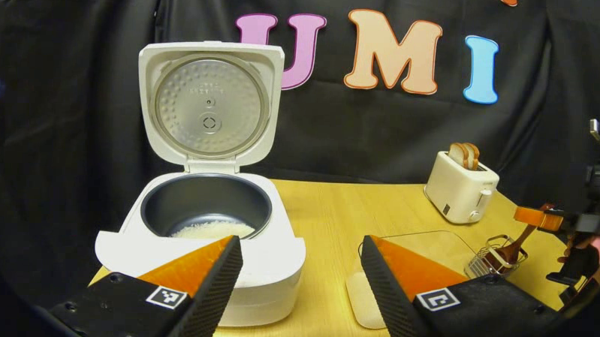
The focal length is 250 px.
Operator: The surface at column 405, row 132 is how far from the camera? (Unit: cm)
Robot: 74.0 cm
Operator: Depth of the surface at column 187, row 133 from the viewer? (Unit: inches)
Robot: 14.9 in
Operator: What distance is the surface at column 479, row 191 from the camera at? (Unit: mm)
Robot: 464 mm
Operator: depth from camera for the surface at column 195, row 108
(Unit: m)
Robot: 0.354 m
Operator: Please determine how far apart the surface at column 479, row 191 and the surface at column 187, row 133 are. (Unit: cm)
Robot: 64.8 cm
